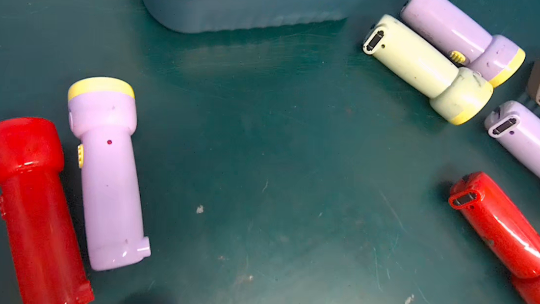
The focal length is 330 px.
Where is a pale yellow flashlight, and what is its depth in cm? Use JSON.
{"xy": [423, 69], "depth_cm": 30.7}
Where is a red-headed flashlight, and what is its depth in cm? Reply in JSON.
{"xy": [35, 223], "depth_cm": 19.5}
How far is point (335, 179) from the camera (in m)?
0.284
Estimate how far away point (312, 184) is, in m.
0.278
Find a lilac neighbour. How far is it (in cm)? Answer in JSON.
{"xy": [457, 28], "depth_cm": 32.7}
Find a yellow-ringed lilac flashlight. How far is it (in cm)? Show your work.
Pixel: (109, 177)
Opposite edges: (81, 175), (136, 170)
Size in the image = √((136 − 81)² + (175 − 170)²) = 55 px
True size ≈ 3.4 cm
Depth = focal length × true size / size in the image = 330 × 3.4 / 55 = 20.4 cm
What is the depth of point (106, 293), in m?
0.225
